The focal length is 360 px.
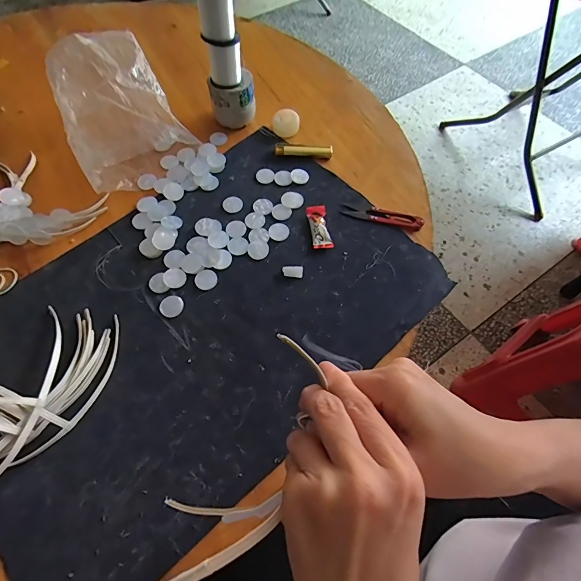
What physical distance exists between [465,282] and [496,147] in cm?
74.5

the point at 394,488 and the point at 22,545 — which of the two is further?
the point at 22,545

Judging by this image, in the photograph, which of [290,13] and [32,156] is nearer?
[32,156]

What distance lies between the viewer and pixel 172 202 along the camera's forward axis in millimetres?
471

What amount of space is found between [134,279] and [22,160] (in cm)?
27.4

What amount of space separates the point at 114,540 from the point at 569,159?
79.27 inches

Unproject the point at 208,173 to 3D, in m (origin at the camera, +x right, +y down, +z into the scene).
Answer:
(-0.111, -0.159, 0.491)

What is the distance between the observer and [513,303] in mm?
1194

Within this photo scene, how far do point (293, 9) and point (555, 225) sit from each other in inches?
65.85

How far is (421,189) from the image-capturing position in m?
0.501

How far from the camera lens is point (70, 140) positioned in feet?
1.523

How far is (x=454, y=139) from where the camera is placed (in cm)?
156.1

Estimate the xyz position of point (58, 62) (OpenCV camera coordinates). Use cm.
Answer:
(-31.4, -30.9, 49.1)

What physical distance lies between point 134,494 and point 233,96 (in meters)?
0.485

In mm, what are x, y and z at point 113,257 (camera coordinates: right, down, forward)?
(-213, -40, 436)

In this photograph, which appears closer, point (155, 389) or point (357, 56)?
point (155, 389)

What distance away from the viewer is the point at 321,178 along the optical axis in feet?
1.631

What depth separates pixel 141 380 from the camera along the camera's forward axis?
1.200 feet

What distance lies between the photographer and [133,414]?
35.1 cm

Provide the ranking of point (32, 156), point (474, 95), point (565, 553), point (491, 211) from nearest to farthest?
point (565, 553) < point (32, 156) < point (491, 211) < point (474, 95)

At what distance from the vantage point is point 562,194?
147.3 cm

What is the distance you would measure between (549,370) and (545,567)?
672mm

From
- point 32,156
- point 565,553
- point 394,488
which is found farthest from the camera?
point 32,156
